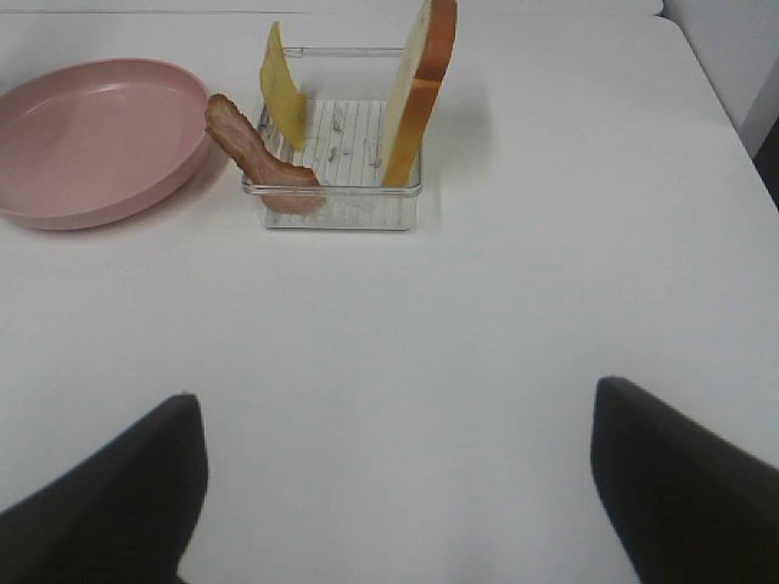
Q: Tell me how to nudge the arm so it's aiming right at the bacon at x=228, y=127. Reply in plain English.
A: Adjust 10.7cm left and 1.3cm up.
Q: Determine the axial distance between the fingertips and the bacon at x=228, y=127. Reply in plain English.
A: 34.0cm from the fingertips.
